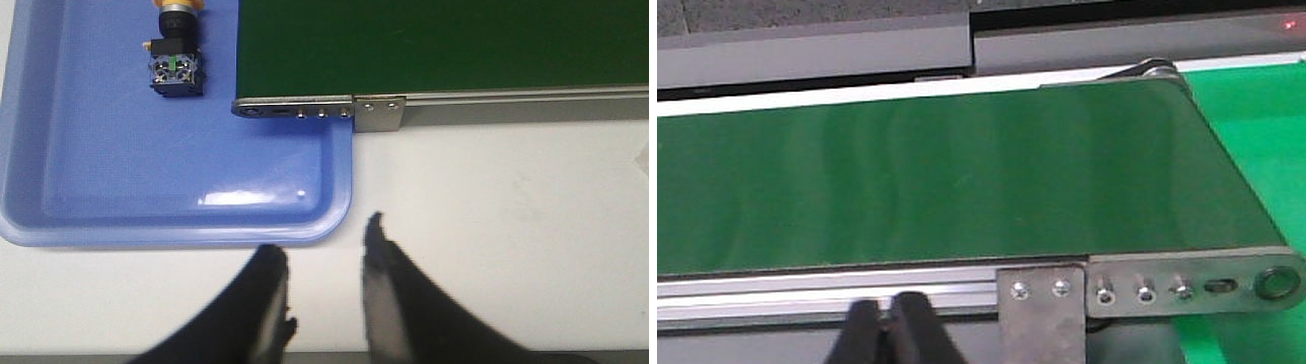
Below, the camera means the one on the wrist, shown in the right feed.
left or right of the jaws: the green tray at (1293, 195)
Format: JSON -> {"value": "right"}
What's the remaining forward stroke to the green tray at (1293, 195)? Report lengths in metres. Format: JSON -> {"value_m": 0.290}
